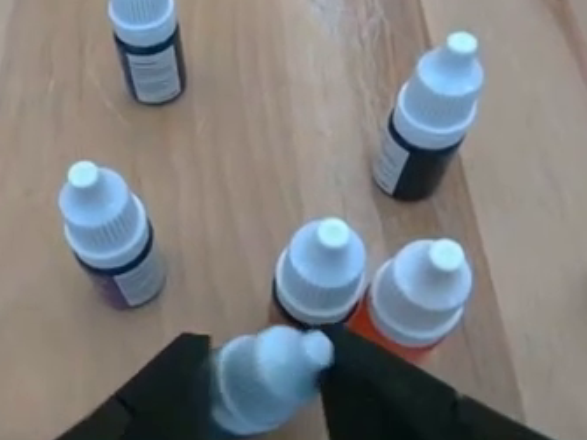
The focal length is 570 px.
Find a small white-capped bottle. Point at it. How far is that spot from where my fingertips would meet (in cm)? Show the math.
Where the fingertips would meet: pixel (267, 345), depth ≈ 10.9 cm
Small white-capped bottle: pixel (109, 230), depth ≈ 11.5 cm
Forward = object depth - fingertip depth = 11.5 - 10.9 = 0.6 cm
Right of the fingertips ≈ -3.1 cm
Down from the fingertips ≈ -2.2 cm
Straight-line distance = sqrt(forward^2 + right^2 + down^2) = sqrt(0.6^2 + (-3.1)^2 + (-2.2)^2) = 3.8 cm
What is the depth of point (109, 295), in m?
0.14
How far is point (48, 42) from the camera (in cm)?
19.0
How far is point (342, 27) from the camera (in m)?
0.18
